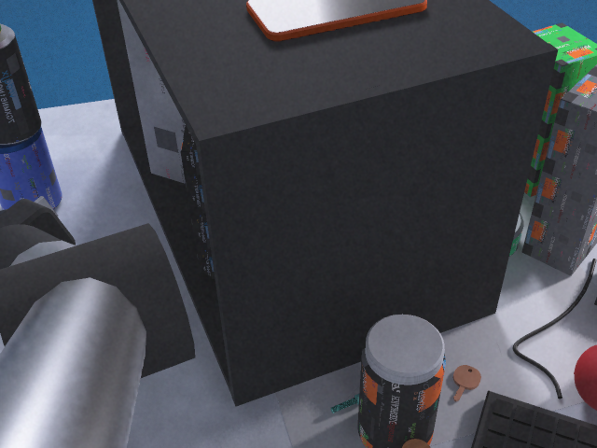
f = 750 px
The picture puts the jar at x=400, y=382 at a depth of 58.8 centimeters.
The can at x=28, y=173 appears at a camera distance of 87.5 centimeters.
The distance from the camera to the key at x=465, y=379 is 72.8 centimeters.
